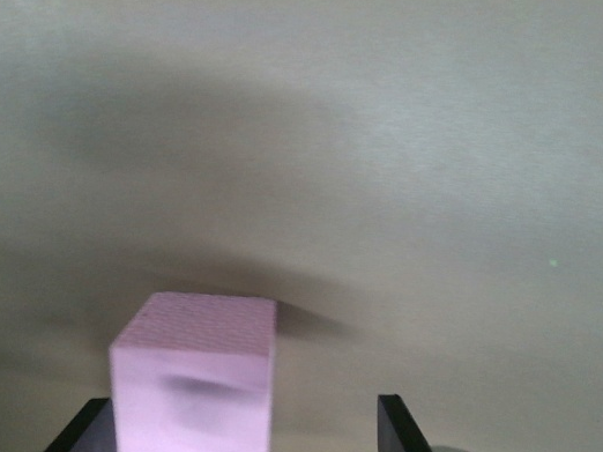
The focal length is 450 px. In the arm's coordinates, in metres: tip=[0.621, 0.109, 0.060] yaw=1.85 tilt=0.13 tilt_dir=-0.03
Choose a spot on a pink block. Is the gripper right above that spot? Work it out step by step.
Pink block: pixel (193, 357)
Spot straight below the gripper: (247, 395)
Offset right in the image ≈ -0.020 m
Offset up in the image ≈ 0.015 m
Image right, in the arm's axes = (cos(yaw), sin(yaw)) = (cos(1.85), sin(1.85)) = (-0.276, 0.961)
Image up, in the arm's axes = (-sin(yaw), cos(yaw)) = (-0.961, -0.276)
Move = offset right × image right + offset up × image up = -0.020 × (-0.276, 0.961) + 0.015 × (-0.961, -0.276) = (-0.009, -0.023) m
Target = tip + move = (0.621, 0.109) + (-0.009, -0.023) = (0.612, 0.086) m
Distance to move = √((-0.009)² + (-0.023)²) = 0.025 m
Lined up (within 0.02 m)? 0.025 ≥ 0.02, so no
